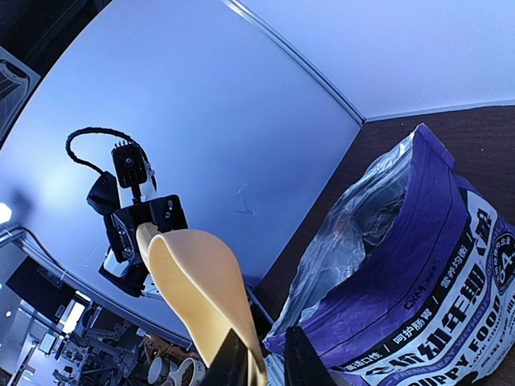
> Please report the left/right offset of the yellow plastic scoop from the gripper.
Left 2.6 cm.
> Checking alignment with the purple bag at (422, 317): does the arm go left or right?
Right.
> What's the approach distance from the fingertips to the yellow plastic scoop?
1.4 cm.
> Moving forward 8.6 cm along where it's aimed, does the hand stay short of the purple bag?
No.
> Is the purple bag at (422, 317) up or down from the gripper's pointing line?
Down.
